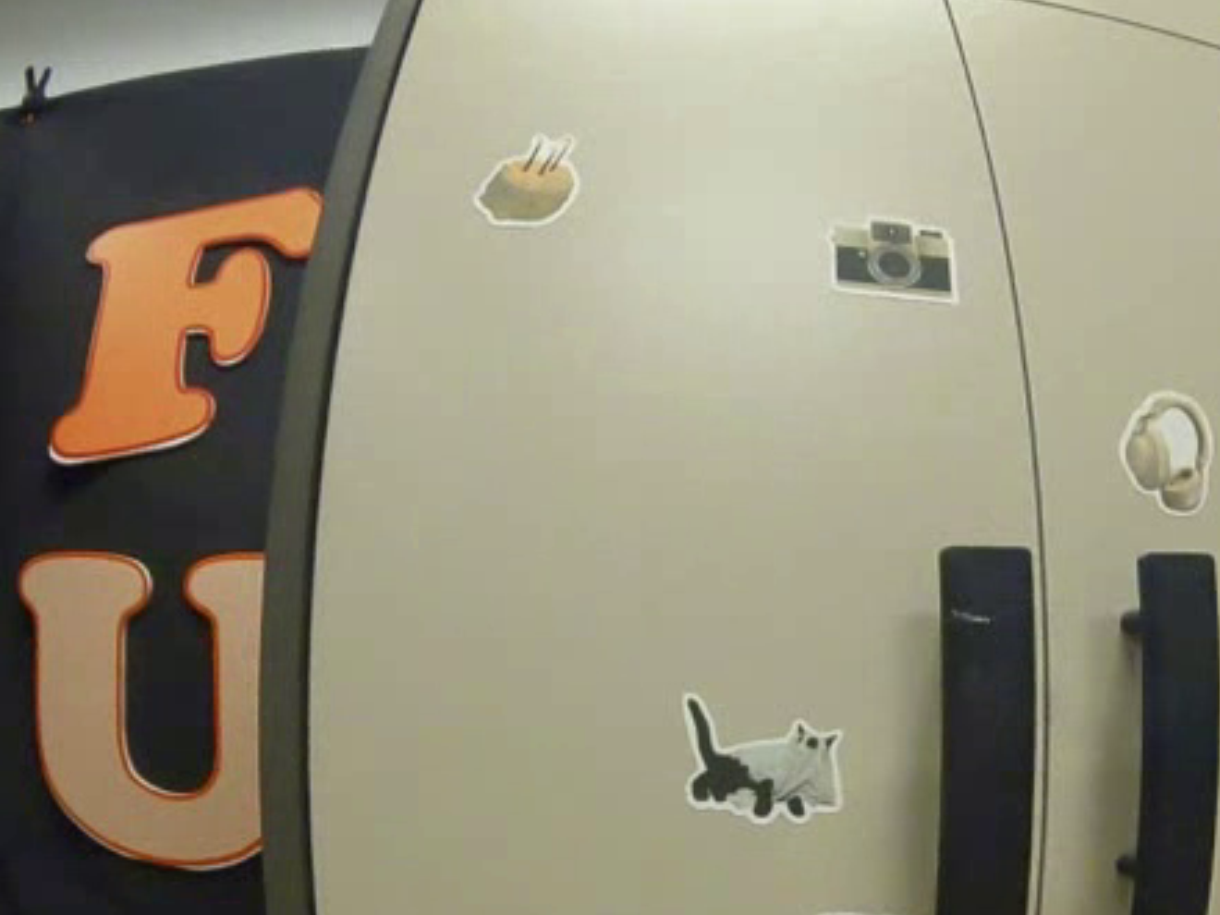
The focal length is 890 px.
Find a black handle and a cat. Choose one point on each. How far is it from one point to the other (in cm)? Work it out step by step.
Black handle: pixel (1185, 705), depth: about 25.9 cm
Cat: pixel (763, 774), depth: about 28.9 cm
Gap in the image plane: about 14.3 cm
Depth gap = 28.9 - 25.9 = 3.0 cm
Straight-line distance = sqrt(gap in the image plane^2 + depth gap^2) = sqrt(14.3^2 + 3.0^2) = 14.6 cm
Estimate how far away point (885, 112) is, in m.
0.329
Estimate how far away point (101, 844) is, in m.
0.692
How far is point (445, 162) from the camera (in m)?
0.320
